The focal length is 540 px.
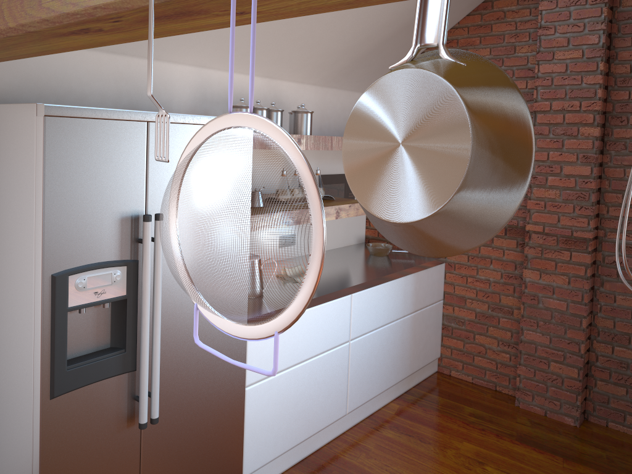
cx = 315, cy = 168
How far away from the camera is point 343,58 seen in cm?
365

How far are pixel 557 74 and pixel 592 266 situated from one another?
1.19 metres

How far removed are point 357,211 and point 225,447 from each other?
141cm

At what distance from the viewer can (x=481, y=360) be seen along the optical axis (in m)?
3.83

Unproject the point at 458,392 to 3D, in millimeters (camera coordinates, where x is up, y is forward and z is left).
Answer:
(-1531, 3709, -972)

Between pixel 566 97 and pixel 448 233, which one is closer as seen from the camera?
pixel 448 233

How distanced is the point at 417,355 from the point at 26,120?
2.95 meters

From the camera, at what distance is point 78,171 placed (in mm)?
1800

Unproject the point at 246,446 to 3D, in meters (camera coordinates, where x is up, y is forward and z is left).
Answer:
(-1.28, 2.51, 0.32)

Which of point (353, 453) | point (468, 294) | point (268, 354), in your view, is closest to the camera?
point (268, 354)

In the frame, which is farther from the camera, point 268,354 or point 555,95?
point 555,95

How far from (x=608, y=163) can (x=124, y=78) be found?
2830 mm

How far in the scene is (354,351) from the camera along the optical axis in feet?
10.3

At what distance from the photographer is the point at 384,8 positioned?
3.32 metres

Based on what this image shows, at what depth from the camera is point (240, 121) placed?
2.10ft

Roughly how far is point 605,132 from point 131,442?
9.94ft

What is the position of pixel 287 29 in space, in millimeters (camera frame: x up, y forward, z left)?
(788, 3085, 160)

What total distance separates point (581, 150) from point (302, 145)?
175cm

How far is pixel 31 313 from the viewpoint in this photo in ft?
5.85

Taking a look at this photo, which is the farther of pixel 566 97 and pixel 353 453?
pixel 566 97

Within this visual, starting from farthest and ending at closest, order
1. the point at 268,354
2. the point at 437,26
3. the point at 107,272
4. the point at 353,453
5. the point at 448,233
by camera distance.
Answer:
the point at 353,453 → the point at 268,354 → the point at 107,272 → the point at 437,26 → the point at 448,233

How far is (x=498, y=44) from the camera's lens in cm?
372

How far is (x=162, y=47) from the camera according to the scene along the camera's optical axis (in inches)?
108
